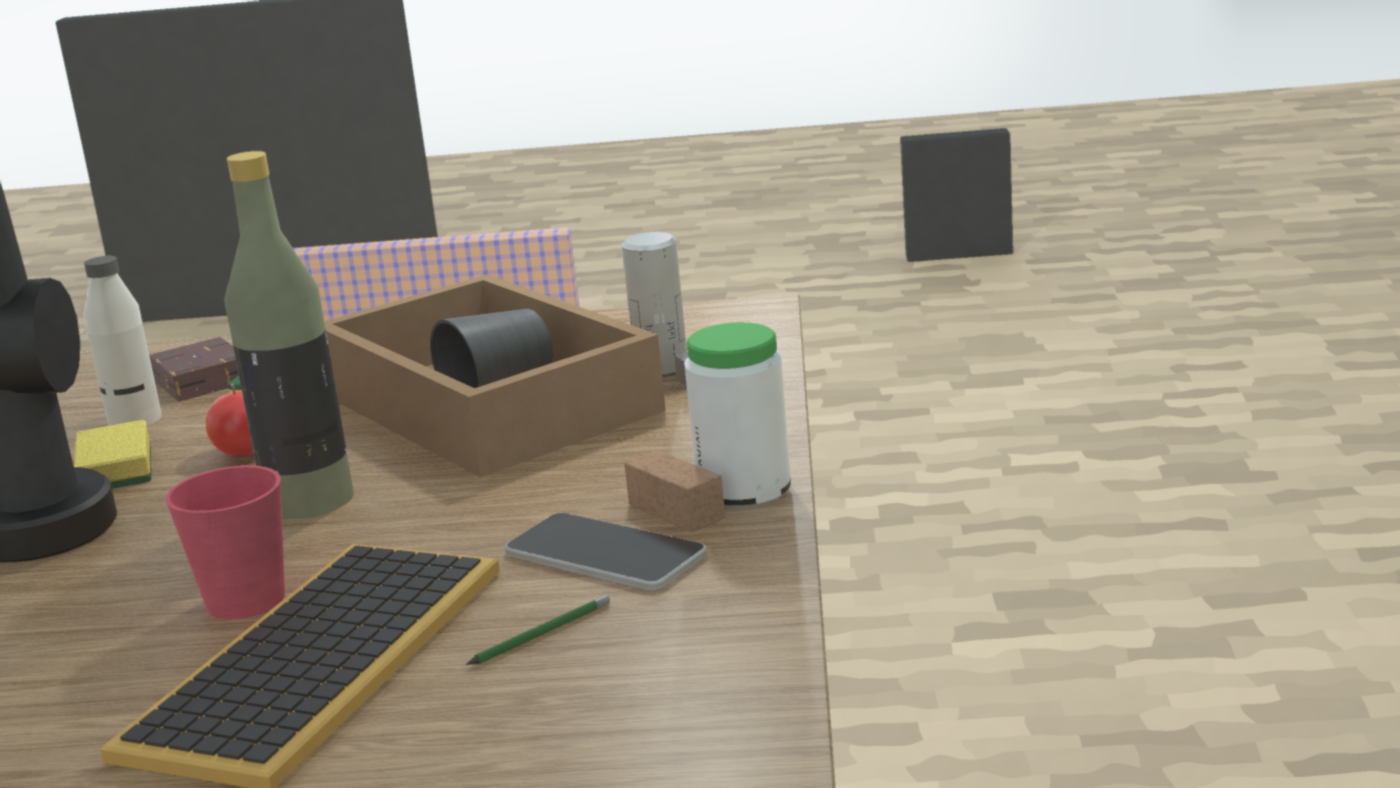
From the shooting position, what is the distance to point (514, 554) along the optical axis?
135.9 centimetres

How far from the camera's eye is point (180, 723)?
3.736 feet

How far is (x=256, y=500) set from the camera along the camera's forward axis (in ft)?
4.183

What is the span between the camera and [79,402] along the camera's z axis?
1.792m

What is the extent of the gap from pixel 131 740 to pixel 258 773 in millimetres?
104

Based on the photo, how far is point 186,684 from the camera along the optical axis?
118.6 cm

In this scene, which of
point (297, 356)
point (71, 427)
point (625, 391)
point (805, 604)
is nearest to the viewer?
point (805, 604)

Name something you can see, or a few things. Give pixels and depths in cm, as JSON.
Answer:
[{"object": "cup", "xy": [490, 346], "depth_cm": 162.8}, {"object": "box", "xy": [675, 490], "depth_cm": 137.8}]

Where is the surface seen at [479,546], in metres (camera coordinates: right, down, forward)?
(-0.174, 0.120, 1.389)

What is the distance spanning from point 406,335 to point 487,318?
0.153 meters

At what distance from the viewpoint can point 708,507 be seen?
4.537 feet

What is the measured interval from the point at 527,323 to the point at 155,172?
3068 millimetres

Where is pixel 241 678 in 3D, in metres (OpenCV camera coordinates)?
(-0.310, 0.192, 1.187)

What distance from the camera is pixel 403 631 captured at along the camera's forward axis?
4.055ft

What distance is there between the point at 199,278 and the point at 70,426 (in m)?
2.908

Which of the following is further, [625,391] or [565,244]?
[565,244]

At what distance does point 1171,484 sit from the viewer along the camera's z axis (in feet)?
10.244

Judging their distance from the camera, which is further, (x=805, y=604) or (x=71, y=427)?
(x=71, y=427)
